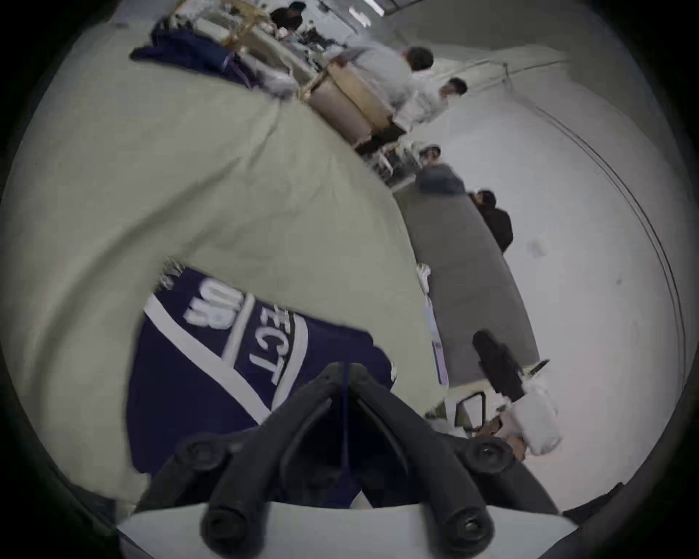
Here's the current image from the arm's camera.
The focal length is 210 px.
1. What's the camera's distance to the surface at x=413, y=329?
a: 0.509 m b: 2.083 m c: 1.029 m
a: 0.509 m
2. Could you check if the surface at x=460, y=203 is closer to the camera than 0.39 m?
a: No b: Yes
a: No
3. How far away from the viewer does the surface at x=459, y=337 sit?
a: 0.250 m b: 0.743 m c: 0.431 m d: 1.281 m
b: 0.743 m
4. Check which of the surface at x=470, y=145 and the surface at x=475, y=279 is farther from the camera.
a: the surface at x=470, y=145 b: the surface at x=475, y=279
a: the surface at x=470, y=145
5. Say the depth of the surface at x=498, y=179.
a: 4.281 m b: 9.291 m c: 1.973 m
c: 1.973 m
